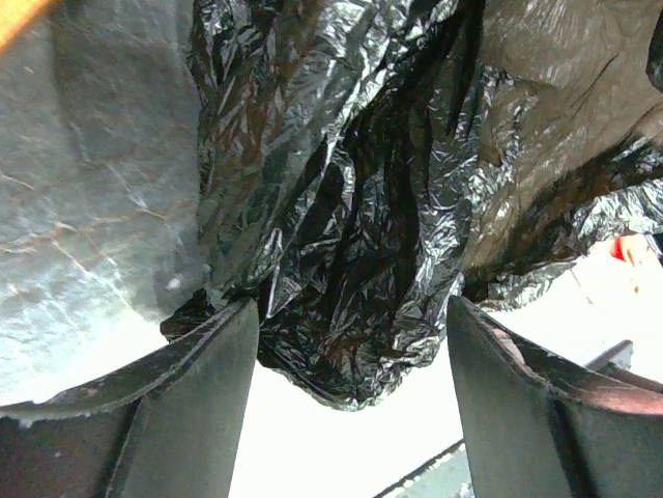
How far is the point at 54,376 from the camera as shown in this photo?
0.155 metres

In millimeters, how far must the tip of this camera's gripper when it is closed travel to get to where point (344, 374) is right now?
24

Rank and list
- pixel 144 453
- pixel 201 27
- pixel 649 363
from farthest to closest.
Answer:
pixel 649 363 > pixel 201 27 > pixel 144 453

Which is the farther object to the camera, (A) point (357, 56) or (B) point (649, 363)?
(B) point (649, 363)

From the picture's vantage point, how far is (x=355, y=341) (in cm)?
15.2

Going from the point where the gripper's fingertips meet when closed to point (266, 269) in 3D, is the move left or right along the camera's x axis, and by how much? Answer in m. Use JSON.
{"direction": "left", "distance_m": 0.026}

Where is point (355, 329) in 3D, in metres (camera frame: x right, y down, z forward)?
(0.009, 0.027, 0.153)

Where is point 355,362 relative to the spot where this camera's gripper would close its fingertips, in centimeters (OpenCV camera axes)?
(0.2, 2.0, 0.3)

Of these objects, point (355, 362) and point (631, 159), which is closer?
point (355, 362)

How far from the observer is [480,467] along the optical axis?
0.353ft

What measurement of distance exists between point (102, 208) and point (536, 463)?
0.146 meters

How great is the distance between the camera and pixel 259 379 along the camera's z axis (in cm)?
20.7

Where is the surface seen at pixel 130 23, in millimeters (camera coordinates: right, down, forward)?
(-66, -73, 149)

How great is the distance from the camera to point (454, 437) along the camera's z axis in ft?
1.064

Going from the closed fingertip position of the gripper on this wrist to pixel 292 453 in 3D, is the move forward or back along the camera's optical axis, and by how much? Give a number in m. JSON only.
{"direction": "forward", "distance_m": 0.079}

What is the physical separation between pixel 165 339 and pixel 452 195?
121 mm

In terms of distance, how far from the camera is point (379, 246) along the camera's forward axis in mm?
155

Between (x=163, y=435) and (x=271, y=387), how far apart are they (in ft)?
0.457

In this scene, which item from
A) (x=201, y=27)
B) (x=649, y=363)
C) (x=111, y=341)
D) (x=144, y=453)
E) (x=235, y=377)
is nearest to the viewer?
(x=144, y=453)

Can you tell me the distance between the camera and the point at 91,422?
5.7 centimetres

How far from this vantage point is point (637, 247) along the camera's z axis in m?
0.447

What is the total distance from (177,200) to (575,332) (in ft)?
1.363

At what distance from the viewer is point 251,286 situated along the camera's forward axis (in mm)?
139

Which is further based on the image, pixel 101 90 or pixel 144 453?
pixel 101 90

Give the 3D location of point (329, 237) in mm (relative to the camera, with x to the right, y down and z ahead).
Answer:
(0, -4, 153)

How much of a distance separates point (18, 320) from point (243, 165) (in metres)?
0.088

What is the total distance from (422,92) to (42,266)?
13.6 cm
